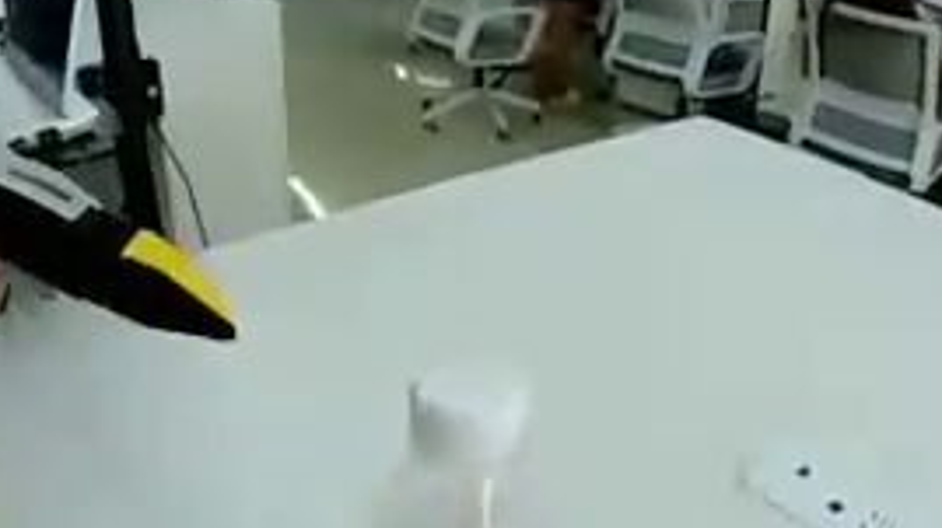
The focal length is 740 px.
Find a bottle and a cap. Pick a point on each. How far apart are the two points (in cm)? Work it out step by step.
Bottle: pixel (460, 512), depth: about 20.1 cm
Cap: pixel (467, 414), depth: about 19.0 cm
Offset across the image: about 3.1 cm
Depth offset = 20.1 - 19.0 = 1.1 cm
Total distance = sqrt(offset across the image^2 + depth offset^2) = sqrt(3.1^2 + 1.1^2) = 3.3 cm
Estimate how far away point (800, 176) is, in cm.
82.5
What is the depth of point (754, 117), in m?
3.006
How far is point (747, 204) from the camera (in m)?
0.746
